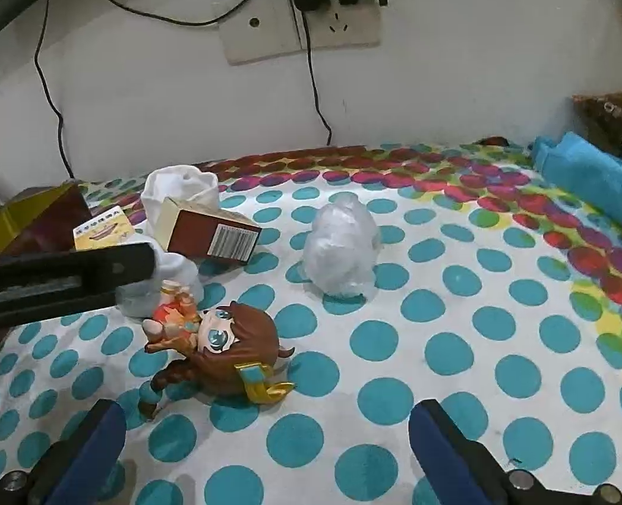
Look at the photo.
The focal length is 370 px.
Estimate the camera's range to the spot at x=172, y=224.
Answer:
approximately 19.9 cm
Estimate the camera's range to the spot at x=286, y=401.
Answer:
approximately 15.2 cm
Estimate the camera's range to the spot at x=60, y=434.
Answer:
approximately 14.2 cm
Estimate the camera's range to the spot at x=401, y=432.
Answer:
approximately 13.2 cm
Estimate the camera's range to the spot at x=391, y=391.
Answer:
approximately 14.9 cm
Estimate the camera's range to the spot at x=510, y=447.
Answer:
approximately 11.6 cm
